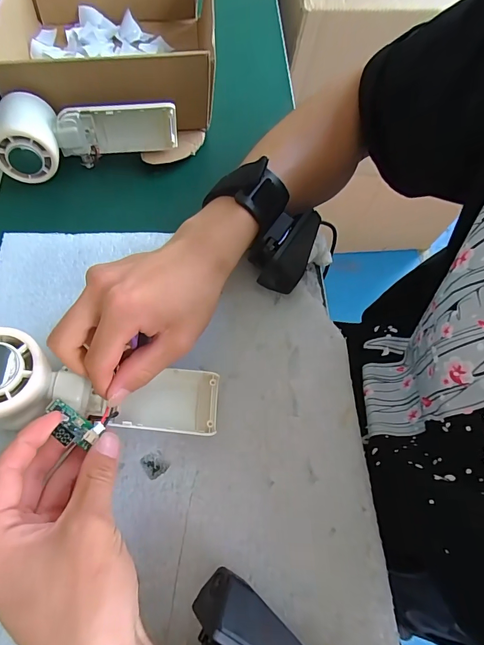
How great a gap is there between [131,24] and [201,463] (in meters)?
0.496

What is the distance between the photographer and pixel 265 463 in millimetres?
252

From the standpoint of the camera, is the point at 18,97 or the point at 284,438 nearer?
the point at 284,438

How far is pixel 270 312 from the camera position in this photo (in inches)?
12.03

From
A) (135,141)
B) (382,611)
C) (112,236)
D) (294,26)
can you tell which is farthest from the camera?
(294,26)

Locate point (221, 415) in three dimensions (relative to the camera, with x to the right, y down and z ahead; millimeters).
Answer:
(-18, 68, 262)

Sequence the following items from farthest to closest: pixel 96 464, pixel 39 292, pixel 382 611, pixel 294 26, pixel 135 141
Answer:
pixel 294 26 > pixel 135 141 > pixel 39 292 > pixel 382 611 > pixel 96 464

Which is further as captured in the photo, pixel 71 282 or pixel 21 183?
pixel 21 183

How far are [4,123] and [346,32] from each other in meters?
0.646

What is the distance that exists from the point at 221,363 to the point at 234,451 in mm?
65

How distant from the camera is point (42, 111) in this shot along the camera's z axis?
320 millimetres

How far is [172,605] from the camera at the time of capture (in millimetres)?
203

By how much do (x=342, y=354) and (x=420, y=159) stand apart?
0.149 meters

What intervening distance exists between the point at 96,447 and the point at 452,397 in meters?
0.228

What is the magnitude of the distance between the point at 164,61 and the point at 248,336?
249 millimetres

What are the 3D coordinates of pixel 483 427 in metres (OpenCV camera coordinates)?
(0.143, 0.066, 0.250)

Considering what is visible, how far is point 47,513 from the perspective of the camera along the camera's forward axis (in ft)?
0.600

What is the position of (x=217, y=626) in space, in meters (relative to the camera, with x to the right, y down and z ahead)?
(-0.013, 0.145, 0.166)

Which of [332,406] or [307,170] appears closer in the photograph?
[332,406]

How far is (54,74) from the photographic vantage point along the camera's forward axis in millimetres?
314

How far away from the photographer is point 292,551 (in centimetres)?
22.9

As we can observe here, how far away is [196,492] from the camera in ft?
0.777

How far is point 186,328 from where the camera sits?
22.1 centimetres
